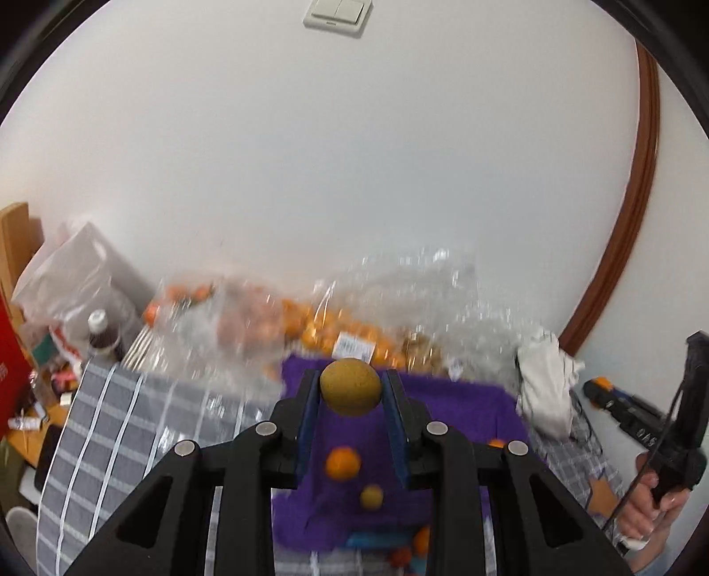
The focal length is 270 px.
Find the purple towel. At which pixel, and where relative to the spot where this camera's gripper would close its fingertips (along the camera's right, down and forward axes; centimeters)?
(461, 407), offset (17.6, 12.3, 25.5)

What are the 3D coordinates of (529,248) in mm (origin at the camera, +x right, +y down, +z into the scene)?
(368, -121, 460)

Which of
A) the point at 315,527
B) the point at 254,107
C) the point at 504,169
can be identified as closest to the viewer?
the point at 315,527

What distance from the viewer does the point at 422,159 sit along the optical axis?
1.201 ft

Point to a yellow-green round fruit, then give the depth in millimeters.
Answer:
(349, 387), 105 millimeters

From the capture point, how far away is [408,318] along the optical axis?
46.9 cm

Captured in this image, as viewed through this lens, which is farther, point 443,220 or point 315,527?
point 443,220

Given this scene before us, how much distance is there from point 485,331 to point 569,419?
0.251 metres

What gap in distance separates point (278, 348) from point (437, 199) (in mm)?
333

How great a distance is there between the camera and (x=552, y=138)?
0.336 meters

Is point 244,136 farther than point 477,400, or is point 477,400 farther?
point 477,400

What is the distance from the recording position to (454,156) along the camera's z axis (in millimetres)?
365

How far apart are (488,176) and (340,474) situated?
48.6cm

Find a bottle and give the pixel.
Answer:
(102, 334)

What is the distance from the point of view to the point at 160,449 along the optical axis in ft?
0.642

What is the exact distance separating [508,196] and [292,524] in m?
0.557

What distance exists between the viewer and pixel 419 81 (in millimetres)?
298

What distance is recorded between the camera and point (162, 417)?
0.223 metres

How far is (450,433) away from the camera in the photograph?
0.238 ft

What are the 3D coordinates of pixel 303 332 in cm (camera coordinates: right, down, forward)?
(-7.1, 3.8, 41.1)

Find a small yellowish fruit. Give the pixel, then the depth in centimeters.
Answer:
(371, 496), 21.6 centimeters
